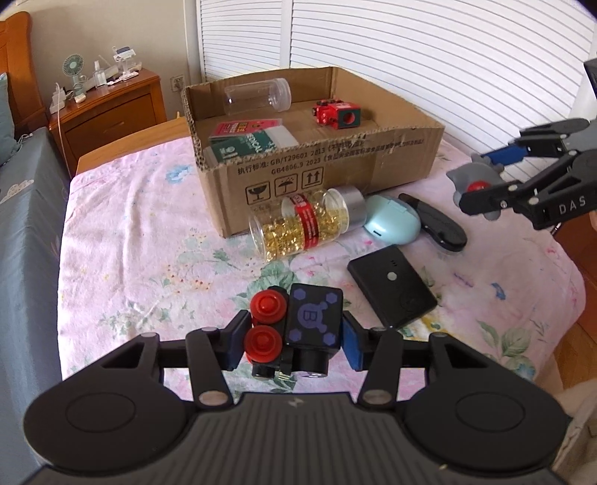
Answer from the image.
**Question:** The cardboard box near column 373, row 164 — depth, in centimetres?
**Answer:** 24.8 cm.

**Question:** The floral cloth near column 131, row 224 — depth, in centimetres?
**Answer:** 25.2 cm.

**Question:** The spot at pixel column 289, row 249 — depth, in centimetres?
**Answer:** 21.5 cm.

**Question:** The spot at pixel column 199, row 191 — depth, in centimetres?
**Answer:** 28.4 cm.

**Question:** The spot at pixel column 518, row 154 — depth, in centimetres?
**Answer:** 18.8 cm.

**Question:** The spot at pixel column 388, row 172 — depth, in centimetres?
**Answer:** 26.6 cm.

